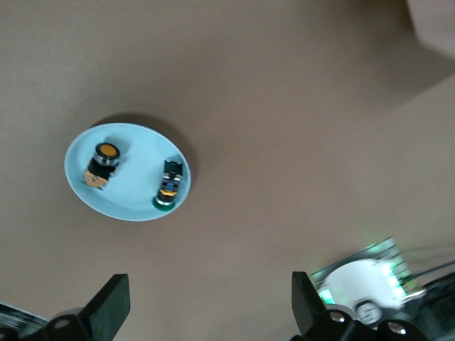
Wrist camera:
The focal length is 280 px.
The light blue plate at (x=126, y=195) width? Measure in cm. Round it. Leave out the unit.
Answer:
19
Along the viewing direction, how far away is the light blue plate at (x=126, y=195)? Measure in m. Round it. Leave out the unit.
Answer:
0.47
